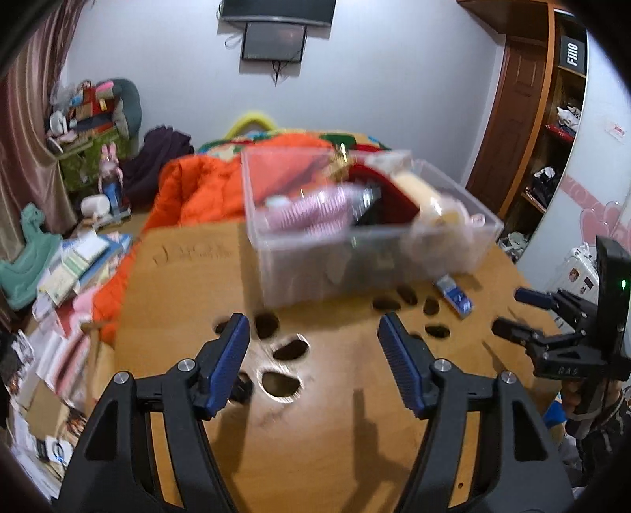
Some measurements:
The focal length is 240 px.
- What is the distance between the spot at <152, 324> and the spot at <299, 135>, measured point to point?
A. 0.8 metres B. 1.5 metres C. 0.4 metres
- C
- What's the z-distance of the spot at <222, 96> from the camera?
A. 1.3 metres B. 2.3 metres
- A
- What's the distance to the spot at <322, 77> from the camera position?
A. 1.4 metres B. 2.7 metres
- A
